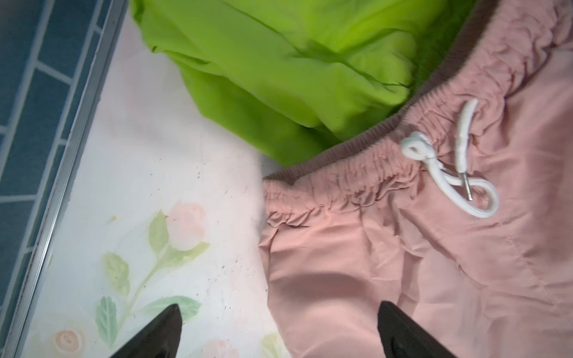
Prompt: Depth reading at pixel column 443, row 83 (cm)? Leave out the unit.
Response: 12.1

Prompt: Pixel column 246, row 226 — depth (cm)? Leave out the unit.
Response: 20.0

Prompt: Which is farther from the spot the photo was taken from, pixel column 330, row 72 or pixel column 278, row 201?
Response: pixel column 278, row 201

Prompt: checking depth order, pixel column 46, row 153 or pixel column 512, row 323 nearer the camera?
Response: pixel column 512, row 323

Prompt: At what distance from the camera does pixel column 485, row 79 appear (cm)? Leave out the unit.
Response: 11.2

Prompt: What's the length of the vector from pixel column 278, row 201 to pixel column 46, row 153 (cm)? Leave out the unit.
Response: 26.3

